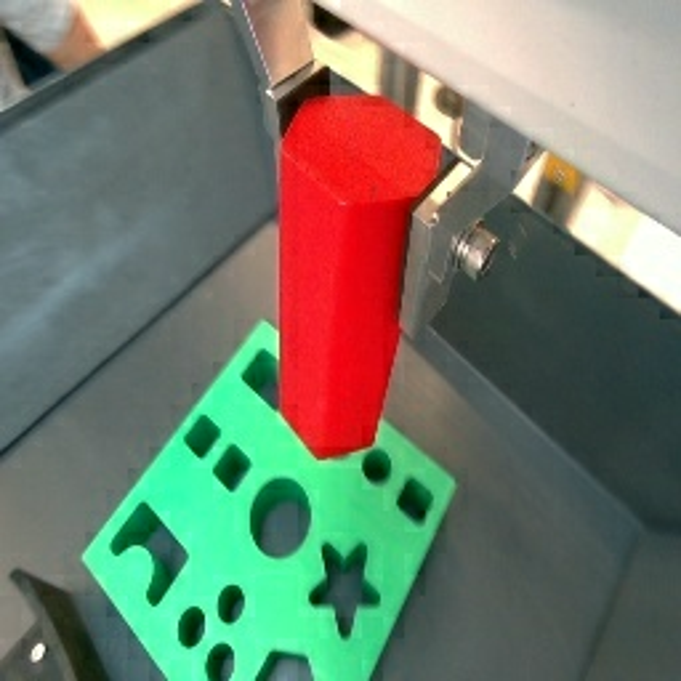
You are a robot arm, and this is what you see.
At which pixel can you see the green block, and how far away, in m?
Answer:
267,533, 0.392 m
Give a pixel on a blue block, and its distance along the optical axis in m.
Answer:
I can't spot any blue block.
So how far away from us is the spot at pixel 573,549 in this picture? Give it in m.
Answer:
The camera is 0.390 m from the spot at pixel 573,549.
